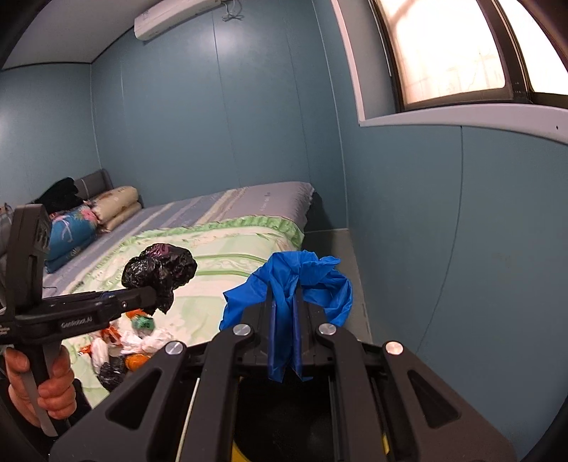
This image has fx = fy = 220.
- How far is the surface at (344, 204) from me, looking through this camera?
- about 175.2 centimetres
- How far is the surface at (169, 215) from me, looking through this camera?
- about 151.4 centimetres
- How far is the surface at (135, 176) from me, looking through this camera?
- about 192.5 centimetres
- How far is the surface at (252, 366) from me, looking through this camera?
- about 6.6 centimetres
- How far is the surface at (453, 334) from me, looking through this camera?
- about 21.1 centimetres
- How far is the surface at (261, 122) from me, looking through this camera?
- about 156.3 centimetres
